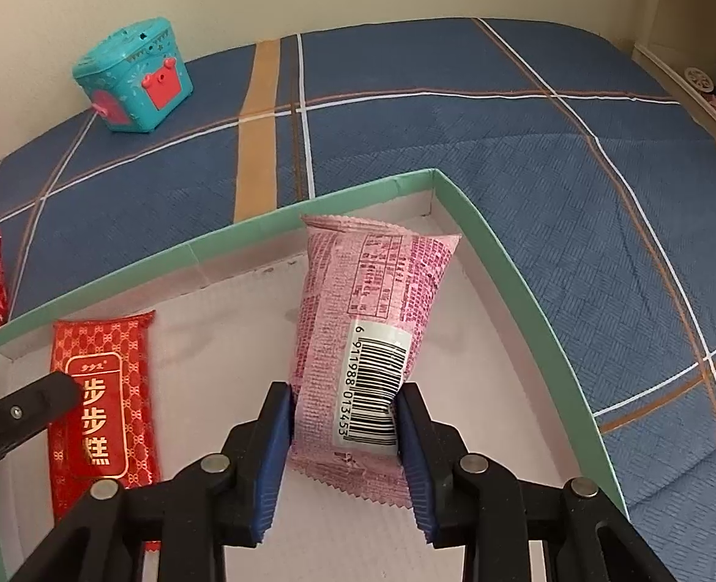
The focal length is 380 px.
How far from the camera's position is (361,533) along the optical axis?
12.0 centimetres

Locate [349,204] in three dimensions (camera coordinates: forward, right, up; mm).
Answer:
(168, -4, 39)

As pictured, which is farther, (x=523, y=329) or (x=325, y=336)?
(x=523, y=329)

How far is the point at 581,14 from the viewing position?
0.315 metres

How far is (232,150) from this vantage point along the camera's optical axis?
0.228 metres

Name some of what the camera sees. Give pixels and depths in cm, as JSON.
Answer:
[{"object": "pink packet", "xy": [376, 291], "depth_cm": 12.3}, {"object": "red packet", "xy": [103, 395], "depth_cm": 14.0}]

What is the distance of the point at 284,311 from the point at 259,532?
4.41 inches

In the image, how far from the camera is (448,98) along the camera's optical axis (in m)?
0.238

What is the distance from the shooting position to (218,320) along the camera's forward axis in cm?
16.9

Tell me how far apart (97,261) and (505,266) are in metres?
0.227

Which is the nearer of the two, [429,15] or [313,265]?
[313,265]

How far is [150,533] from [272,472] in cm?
3.3

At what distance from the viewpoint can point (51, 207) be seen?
0.755ft

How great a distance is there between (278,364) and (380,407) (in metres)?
0.065

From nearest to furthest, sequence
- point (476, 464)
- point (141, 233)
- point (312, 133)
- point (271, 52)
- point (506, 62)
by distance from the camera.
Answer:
point (476, 464) < point (141, 233) < point (312, 133) < point (506, 62) < point (271, 52)

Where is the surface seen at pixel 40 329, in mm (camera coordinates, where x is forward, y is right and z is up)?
(156, -177, -22)

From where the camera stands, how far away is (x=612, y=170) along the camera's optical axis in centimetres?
19.9

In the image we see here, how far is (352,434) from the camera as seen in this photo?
10.4cm
